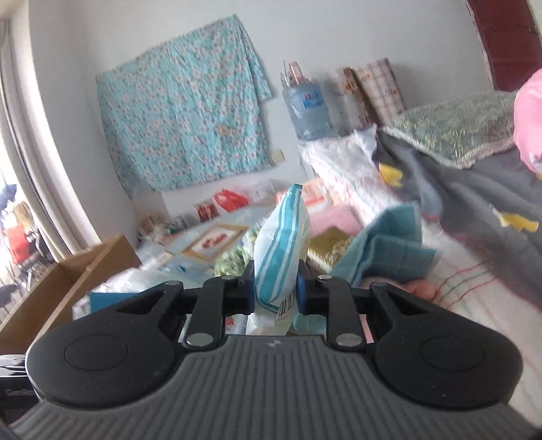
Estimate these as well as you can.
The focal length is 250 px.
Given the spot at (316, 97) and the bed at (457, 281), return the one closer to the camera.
bed at (457, 281)

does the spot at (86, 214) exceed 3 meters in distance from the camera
No

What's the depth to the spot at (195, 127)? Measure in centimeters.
159.8

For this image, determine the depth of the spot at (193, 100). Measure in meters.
1.531

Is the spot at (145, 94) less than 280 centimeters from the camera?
Yes

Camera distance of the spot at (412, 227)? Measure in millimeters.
183

